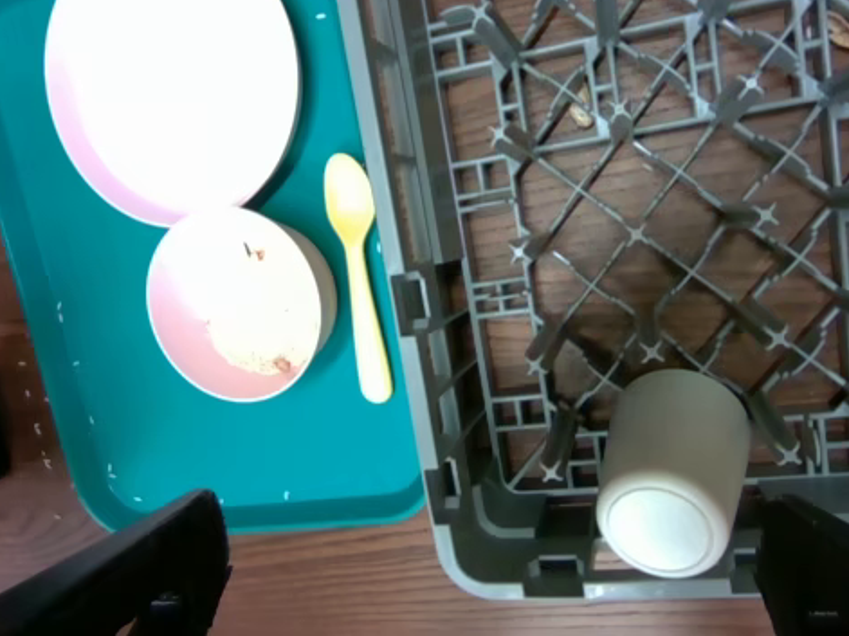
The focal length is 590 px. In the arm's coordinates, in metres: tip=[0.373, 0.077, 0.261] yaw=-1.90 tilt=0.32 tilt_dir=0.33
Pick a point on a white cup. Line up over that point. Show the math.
White cup: at (682, 431)
Going straight down, the gripper lands at: (581, 294)
Gap right in the image ≈ 0.051 m
Gap up in the image ≈ -0.050 m
Image right, in the arm's axes = (cos(yaw), sin(yaw)) = (cos(-1.90), sin(-1.90)) = (-0.323, -0.946)
Image up, in the arm's axes = (-sin(yaw), cos(yaw)) = (0.946, -0.323)
Move = gap right × image right + gap up × image up = 0.051 × (-0.323, -0.946) + (-0.050) × (0.946, -0.323) = (-0.064, -0.032) m
Target = tip + move = (0.373, 0.077) + (-0.064, -0.032) = (0.309, 0.045) m
Length of the move = √((-0.064)² + (-0.032)²) = 0.072 m
Lined up already (within 0.02 m)? 0.072 ≥ 0.02, so no
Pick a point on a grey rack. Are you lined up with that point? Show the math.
Grey rack: at (833, 175)
Going straight down, the gripper lands at: (581, 294)
Gap right in the image ≈ 0.126 m
Gap up in the image ≈ 0.067 m
Image right, in the arm's axes = (cos(yaw), sin(yaw)) = (cos(-1.90), sin(-1.90)) = (-0.323, -0.946)
Image up, in the arm's axes = (-sin(yaw), cos(yaw)) = (0.946, -0.323)
Move = gap right × image right + gap up × image up = 0.126 × (-0.323, -0.946) + 0.067 × (0.946, -0.323) = (0.023, -0.141) m
Target = tip + move = (0.373, 0.077) + (0.023, -0.141) = (0.396, -0.064) m
Length of the move = √(0.023² + (-0.141)²) = 0.143 m
Lined up (within 0.02 m)? 0.143 ≥ 0.02, so no
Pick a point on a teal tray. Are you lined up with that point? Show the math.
Teal tray: at (305, 458)
Going straight down, the gripper lands at: (581, 294)
Gap right in the image ≈ -0.192 m
Gap up in the image ≈ -0.126 m
Image right, in the arm's axes = (cos(yaw), sin(yaw)) = (cos(-1.90), sin(-1.90)) = (-0.323, -0.946)
Image up, in the arm's axes = (-sin(yaw), cos(yaw)) = (0.946, -0.323)
Move = gap right × image right + gap up × image up = -0.192 × (-0.323, -0.946) + (-0.126) × (0.946, -0.323) = (-0.057, 0.222) m
Target = tip + move = (0.373, 0.077) + (-0.057, 0.222) = (0.316, 0.299) m
Length of the move = √((-0.057)² + 0.222²) = 0.229 m
Lined up (within 0.02 m)? 0.229 ≥ 0.02, so no
